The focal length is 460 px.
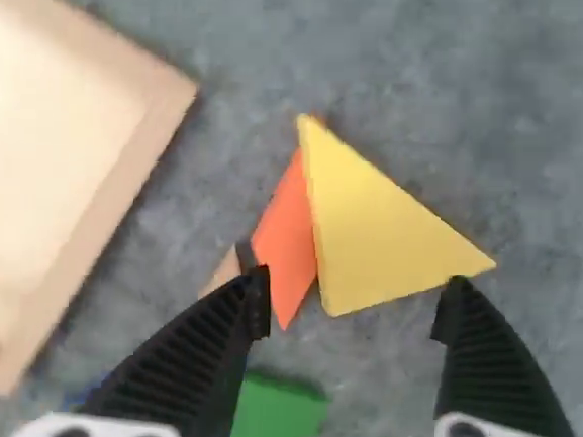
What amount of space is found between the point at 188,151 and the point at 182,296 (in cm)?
5.1

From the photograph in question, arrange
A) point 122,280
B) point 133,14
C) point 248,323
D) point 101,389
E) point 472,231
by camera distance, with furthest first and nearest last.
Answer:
point 472,231 > point 122,280 > point 133,14 > point 248,323 > point 101,389

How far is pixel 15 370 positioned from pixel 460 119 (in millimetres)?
174

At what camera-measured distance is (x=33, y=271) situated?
0.147 meters

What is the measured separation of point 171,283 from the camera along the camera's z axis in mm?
160

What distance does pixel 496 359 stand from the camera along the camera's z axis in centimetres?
9.4

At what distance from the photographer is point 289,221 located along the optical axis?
15.5 cm

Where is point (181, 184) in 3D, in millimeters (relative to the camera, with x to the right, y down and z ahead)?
(-37, -11, 152)

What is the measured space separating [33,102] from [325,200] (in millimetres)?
93

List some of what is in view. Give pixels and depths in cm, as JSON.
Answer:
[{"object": "yellow triangle", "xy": [376, 230], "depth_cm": 15.6}]

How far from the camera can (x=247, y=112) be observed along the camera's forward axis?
15.0 centimetres

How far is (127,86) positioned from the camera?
0.439 ft

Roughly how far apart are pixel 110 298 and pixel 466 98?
143 millimetres

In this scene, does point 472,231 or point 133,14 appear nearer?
point 133,14

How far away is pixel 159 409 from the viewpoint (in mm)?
80

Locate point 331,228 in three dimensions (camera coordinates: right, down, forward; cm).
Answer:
(1.4, 0.3, 15.5)

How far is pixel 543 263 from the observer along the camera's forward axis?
18.9 cm

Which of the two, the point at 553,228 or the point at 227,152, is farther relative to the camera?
the point at 553,228
